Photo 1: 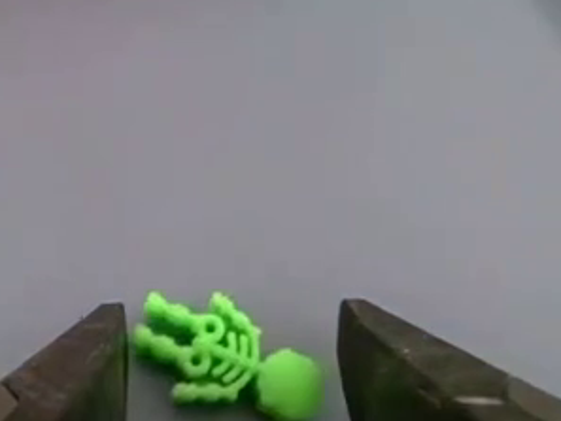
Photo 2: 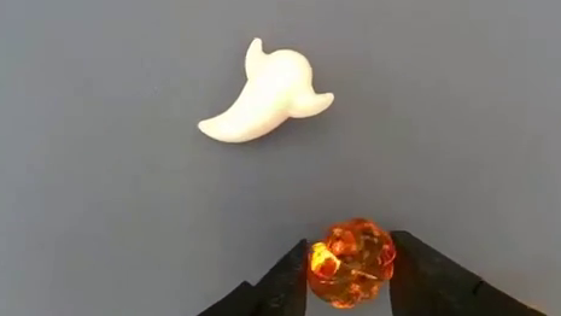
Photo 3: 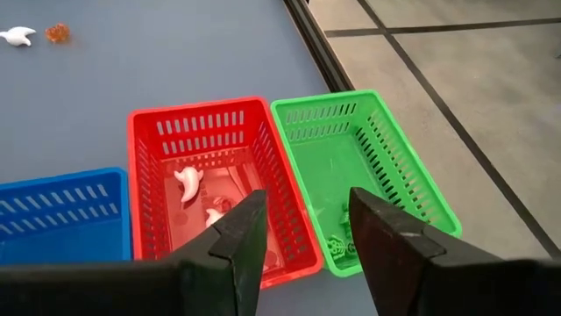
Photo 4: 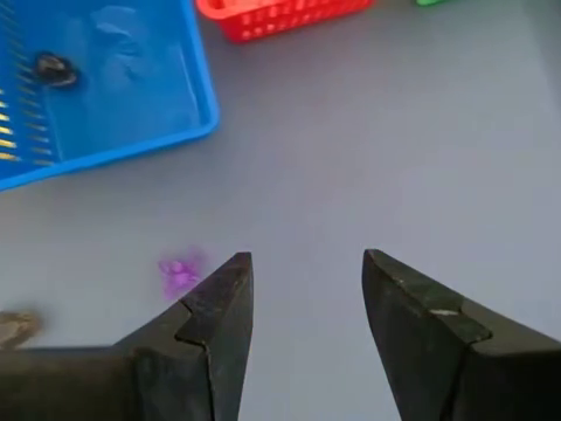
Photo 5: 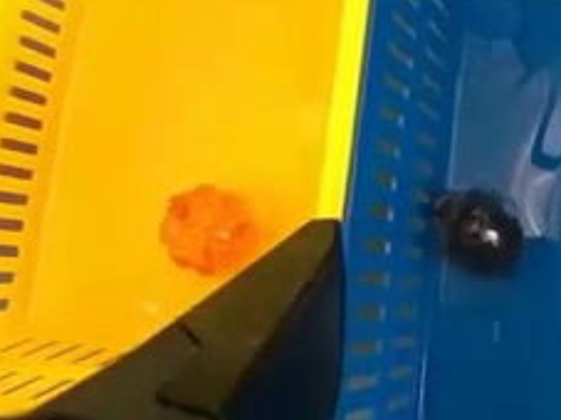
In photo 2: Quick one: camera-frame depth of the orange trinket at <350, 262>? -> Roughly 9 cm from the viewpoint.
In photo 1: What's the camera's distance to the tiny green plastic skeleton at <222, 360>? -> Around 11 cm.
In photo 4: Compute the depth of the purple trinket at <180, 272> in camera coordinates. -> 22 cm from the camera.
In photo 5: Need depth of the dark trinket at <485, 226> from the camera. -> Roughly 19 cm.
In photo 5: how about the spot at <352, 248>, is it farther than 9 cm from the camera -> yes
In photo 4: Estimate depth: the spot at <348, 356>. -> The spot at <348, 356> sits about 22 cm away.
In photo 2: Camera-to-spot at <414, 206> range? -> Somewhere near 11 cm.
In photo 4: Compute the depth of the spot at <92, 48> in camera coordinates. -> The depth is 22 cm.
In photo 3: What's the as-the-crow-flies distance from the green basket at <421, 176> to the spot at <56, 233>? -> About 30 cm, straight-line.
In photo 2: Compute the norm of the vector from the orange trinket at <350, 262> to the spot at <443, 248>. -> They're about 3 cm apart.
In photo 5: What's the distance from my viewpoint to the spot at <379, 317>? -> It's about 17 cm away.
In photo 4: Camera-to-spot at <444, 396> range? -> 7 cm, roughly.
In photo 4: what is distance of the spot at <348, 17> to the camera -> I'd say 23 cm.
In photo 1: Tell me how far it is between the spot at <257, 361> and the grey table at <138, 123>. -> Estimated: 6 cm.
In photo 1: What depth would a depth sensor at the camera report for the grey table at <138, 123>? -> Estimated at 13 cm.
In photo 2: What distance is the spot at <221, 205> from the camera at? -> Looks like 11 cm.
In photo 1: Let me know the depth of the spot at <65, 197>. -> Maybe 12 cm.
